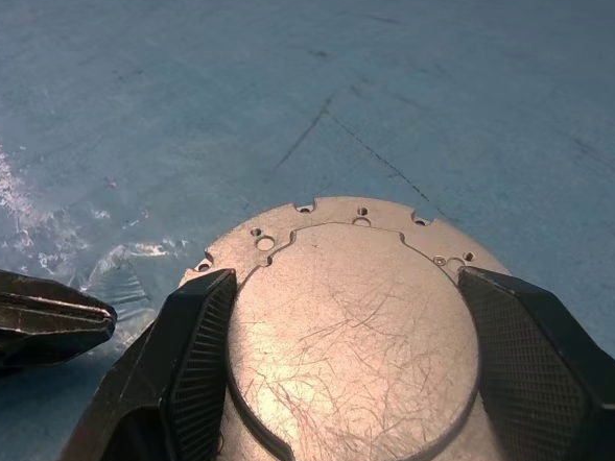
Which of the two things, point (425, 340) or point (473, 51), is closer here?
point (425, 340)

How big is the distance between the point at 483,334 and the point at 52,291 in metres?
0.110

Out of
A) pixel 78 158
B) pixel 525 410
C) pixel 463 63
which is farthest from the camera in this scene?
pixel 463 63

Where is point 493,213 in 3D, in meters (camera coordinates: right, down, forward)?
(0.080, -0.007, 0.179)

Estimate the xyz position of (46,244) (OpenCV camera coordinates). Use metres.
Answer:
(-0.105, 0.006, 0.162)

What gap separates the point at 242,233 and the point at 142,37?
0.230m

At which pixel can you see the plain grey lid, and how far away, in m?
[350,344], 0.088 m

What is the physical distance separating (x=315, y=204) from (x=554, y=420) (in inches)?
3.08

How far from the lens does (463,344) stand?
0.290 ft

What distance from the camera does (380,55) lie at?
0.263 metres

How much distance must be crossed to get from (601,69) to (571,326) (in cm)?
25.9

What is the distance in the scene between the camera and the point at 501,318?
0.275 feet

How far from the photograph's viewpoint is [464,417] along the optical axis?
80 mm

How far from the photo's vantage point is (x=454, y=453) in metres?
0.078

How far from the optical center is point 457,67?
0.257m

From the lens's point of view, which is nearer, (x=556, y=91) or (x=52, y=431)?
(x=52, y=431)

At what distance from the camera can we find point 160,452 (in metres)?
0.060

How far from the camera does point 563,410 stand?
0.064 metres
